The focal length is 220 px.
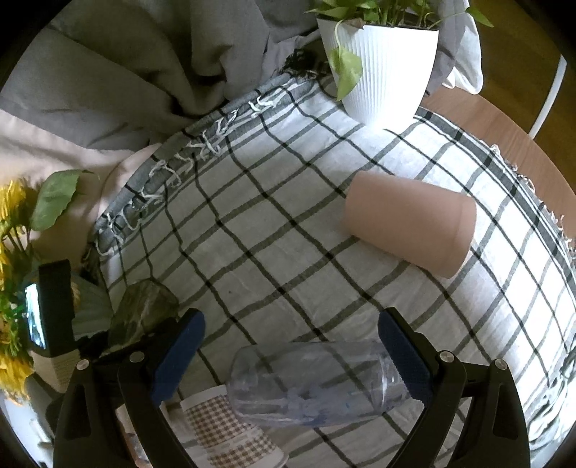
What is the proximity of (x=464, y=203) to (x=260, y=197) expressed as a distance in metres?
0.213

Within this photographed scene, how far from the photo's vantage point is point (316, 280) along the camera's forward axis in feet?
0.691

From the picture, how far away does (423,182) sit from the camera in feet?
0.512

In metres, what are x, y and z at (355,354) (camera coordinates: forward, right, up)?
(0.134, 0.043, -0.073)

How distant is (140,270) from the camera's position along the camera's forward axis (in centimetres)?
27.0

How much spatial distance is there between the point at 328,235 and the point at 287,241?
4.3 centimetres

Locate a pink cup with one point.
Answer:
(410, 226)

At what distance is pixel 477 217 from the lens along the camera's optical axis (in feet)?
0.611

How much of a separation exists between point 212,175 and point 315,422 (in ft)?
1.011

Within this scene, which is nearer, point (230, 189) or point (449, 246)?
point (449, 246)

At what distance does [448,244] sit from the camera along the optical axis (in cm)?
13.4

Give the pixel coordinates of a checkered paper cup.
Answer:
[230,435]

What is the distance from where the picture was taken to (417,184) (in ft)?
0.502

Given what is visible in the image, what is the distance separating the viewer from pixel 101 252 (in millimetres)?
284

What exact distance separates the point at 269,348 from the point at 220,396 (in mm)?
73

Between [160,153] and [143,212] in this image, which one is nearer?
[160,153]

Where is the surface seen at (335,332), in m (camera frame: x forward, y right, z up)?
(0.190, 0.041, -0.078)

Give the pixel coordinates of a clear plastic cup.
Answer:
[313, 385]

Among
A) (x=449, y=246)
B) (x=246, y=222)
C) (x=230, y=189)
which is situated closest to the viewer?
(x=449, y=246)

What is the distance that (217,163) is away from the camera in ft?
0.963

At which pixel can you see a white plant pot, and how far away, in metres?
(385, 68), 0.157 metres
